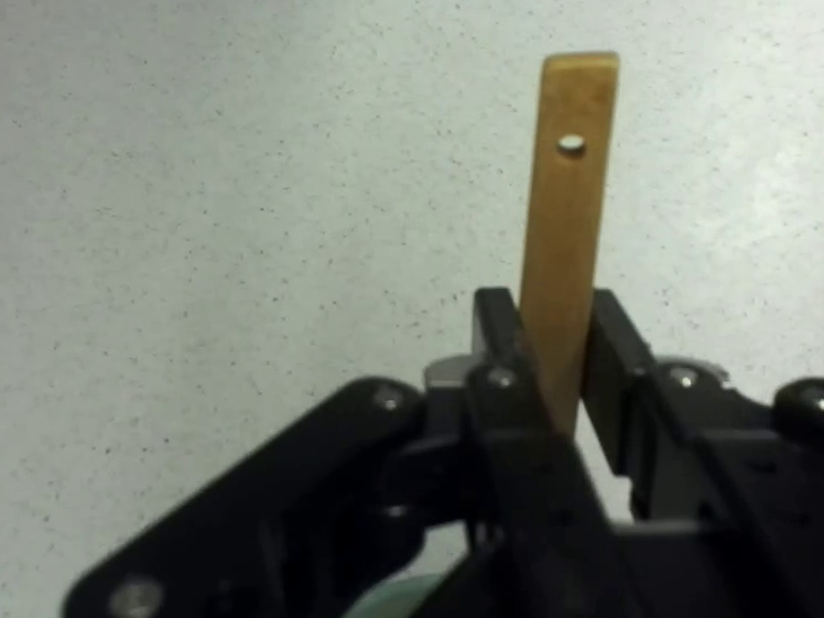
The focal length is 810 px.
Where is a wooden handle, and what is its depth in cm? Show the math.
Pixel: (572, 121)
Edge pixels: (526, 236), (597, 244)
Span in the image = sqrt((597 - 526)^2 + (244 - 236)^2) = 71 px
Physical span: about 1.3 cm
Depth = focal length * physical span / span in the image = 810 * 1.3 / 71 = 14.8 cm
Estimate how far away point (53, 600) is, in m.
0.37
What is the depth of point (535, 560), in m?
0.08
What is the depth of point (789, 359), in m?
0.35
